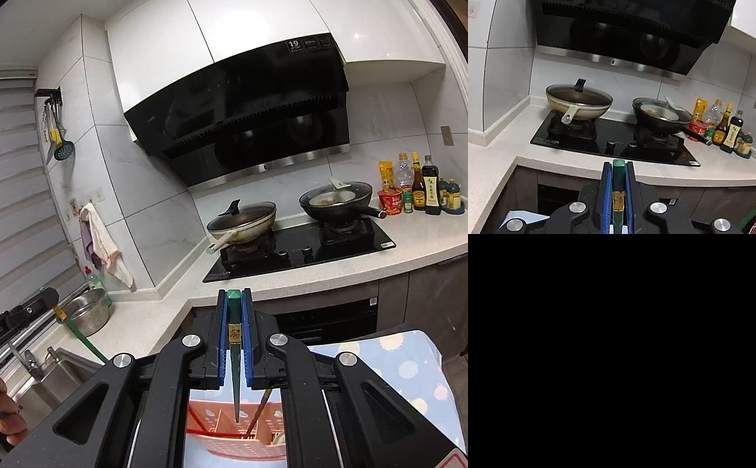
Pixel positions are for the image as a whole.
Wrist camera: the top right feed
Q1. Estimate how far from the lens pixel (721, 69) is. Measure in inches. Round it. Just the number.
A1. 49

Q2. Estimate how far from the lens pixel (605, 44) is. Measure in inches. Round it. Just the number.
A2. 41

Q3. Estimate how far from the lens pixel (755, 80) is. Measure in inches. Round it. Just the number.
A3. 46

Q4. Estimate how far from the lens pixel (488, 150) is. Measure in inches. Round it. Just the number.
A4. 25

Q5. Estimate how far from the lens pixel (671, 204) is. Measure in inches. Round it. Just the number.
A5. 33

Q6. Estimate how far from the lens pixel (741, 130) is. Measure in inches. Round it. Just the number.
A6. 49

